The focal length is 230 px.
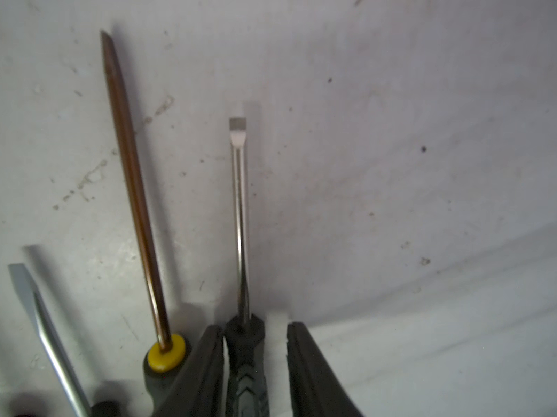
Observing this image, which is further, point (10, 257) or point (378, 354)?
point (378, 354)

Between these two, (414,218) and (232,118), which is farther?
(414,218)

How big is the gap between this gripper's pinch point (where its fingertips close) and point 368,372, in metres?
0.061

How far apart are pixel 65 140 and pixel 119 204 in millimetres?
23

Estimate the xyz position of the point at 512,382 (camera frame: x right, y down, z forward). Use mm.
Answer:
(117, 82, 132)

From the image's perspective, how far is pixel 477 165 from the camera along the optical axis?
0.288 ft

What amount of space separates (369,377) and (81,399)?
13.0 centimetres

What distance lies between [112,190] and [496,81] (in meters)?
0.126

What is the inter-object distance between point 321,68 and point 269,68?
1.5 centimetres

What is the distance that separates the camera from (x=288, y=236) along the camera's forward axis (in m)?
0.087

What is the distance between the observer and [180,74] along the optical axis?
64 mm

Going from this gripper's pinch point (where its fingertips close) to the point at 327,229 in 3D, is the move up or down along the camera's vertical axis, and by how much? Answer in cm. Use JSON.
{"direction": "up", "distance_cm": 4.2}

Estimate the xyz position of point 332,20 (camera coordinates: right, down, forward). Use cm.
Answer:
(1.5, -4.9, 6.6)

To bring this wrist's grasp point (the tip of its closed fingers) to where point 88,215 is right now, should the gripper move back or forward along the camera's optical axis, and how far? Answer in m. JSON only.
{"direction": "back", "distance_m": 0.022}

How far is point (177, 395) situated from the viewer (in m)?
0.060

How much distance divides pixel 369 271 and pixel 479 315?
0.189ft

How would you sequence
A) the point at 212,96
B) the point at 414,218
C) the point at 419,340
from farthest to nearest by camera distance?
the point at 419,340 > the point at 414,218 > the point at 212,96

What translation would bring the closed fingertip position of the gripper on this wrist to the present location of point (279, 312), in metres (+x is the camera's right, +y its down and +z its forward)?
(0.009, -0.009, 0.003)

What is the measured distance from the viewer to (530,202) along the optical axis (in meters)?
0.096

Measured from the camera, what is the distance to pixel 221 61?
0.065 m

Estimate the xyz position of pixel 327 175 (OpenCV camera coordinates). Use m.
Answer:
(0.016, -0.011, 0.081)

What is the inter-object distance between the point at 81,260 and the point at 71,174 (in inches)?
1.19

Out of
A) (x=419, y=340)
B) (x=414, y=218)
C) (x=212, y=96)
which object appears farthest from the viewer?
(x=419, y=340)

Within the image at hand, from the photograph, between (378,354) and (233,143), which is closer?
(233,143)

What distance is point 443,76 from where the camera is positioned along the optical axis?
0.249 ft

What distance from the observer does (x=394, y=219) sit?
0.091m

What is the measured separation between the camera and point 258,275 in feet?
0.301
